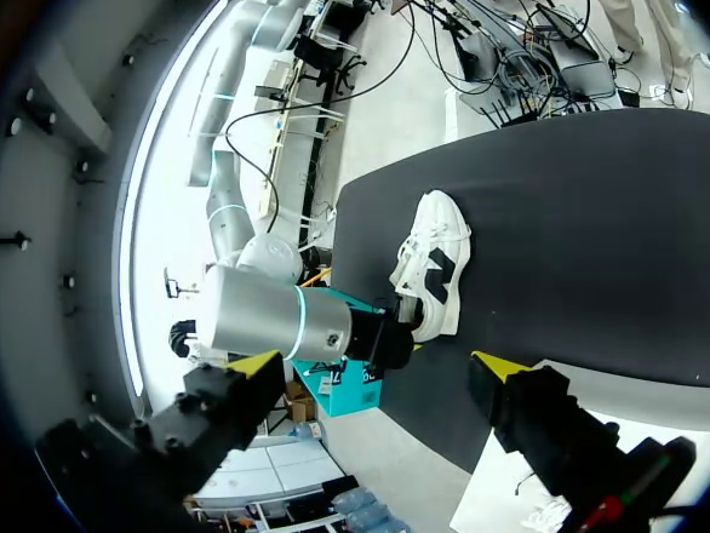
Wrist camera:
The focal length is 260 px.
<question>Need the farther of the point at 256,222 and the point at 480,199 from the camera.</question>
<answer>point at 256,222</answer>
<question>Need the farther of the shoe at pixel 434,261 and the point at 387,58 from the camera.</question>
<answer>point at 387,58</answer>
<question>Need the farther of the point at 310,181 and the point at 540,361 from the camera.</question>
<answer>point at 310,181</answer>
